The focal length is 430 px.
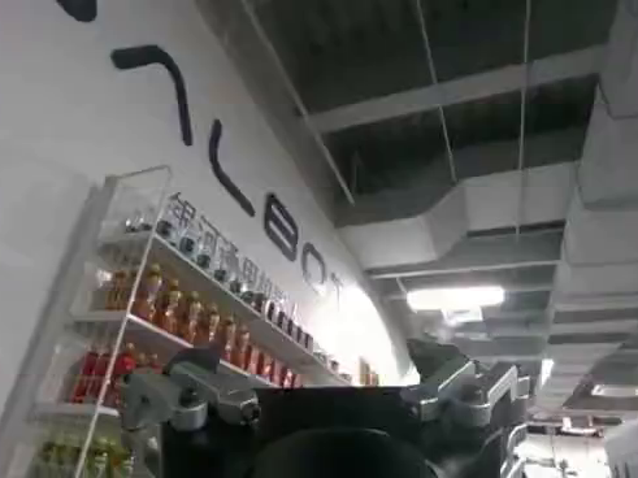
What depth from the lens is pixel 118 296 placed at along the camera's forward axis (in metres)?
1.283

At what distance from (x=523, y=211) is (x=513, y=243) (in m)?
0.485

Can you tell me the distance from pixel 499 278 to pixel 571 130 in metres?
1.693

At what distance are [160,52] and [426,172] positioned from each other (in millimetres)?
2420

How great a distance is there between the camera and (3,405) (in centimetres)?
103.0

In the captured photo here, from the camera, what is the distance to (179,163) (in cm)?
189.3

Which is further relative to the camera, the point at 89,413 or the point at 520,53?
the point at 520,53

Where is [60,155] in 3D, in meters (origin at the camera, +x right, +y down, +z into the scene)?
(-0.825, -0.267, 1.329)

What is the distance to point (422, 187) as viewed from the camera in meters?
3.633

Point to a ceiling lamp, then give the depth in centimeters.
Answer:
(455, 298), 452.6 centimeters

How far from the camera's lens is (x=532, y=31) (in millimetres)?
2615

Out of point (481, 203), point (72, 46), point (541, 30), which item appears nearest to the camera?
point (72, 46)

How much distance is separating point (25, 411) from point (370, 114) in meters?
2.721

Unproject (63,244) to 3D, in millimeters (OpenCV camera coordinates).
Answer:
(-785, 18, 1275)

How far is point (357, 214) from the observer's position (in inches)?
148.71

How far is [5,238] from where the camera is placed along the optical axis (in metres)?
1.118

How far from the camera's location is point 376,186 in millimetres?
3926

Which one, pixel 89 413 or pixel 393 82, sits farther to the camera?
pixel 393 82
